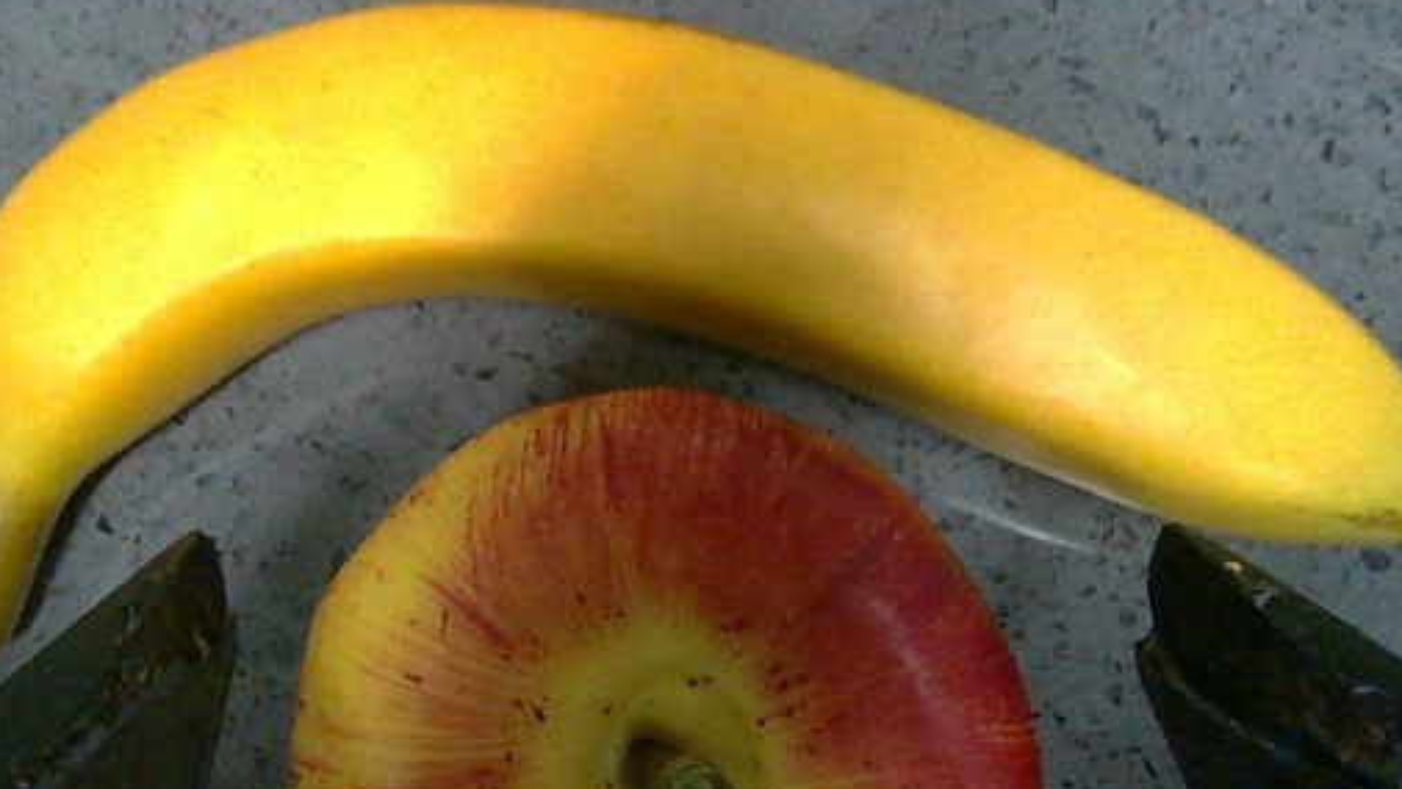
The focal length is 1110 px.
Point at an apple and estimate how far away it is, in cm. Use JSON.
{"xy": [660, 690], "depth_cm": 8.8}
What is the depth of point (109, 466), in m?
0.164
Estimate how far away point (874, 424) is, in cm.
15.2
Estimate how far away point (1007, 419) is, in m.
0.125
